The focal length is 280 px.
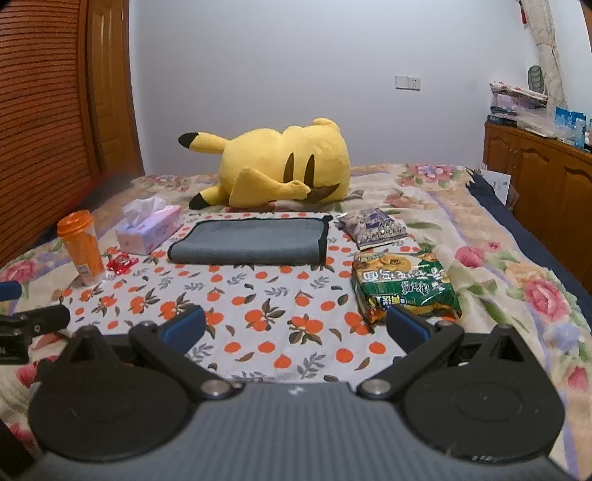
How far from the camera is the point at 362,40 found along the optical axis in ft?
4.466

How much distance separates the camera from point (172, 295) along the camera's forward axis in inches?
16.11

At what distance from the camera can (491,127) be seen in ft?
4.580

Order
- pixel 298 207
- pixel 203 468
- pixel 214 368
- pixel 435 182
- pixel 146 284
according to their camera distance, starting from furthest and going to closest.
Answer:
pixel 435 182, pixel 298 207, pixel 146 284, pixel 214 368, pixel 203 468

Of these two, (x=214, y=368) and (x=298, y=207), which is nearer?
(x=214, y=368)

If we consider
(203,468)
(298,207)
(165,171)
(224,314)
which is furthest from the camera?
(165,171)

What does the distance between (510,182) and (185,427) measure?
1843 millimetres

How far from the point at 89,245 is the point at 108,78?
1.762 meters

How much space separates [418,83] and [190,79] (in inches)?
61.24

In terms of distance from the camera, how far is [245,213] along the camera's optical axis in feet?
2.323

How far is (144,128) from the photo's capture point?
1786 mm

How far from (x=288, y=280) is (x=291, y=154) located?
1.385ft

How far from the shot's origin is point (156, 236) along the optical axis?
0.558m

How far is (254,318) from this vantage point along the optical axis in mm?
365

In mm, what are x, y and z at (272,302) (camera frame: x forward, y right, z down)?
(392, -37, 87)

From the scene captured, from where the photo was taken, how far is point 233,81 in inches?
62.12

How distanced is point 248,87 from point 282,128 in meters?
0.371

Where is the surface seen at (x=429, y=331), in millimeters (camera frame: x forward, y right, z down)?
(87, 48, 32)

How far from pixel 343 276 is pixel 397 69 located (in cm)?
163.1

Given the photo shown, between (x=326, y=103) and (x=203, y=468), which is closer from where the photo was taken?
(x=203, y=468)

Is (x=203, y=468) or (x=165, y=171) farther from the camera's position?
(x=165, y=171)

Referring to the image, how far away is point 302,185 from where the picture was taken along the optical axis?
0.707 meters

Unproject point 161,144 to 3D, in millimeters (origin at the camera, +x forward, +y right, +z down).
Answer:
(1839, -1056, -762)
